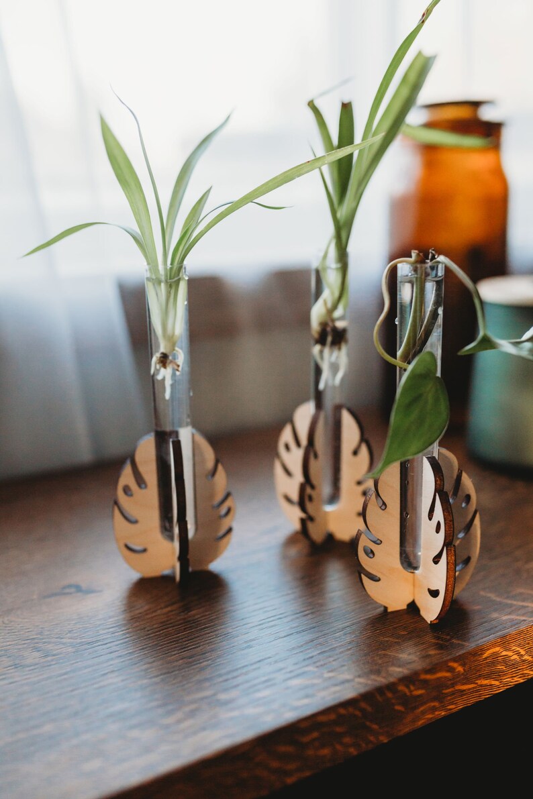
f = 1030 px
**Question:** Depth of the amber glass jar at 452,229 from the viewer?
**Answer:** 686 millimetres

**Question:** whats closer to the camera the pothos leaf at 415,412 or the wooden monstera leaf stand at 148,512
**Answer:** the pothos leaf

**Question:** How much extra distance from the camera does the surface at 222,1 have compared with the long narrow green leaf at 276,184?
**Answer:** 194 millimetres

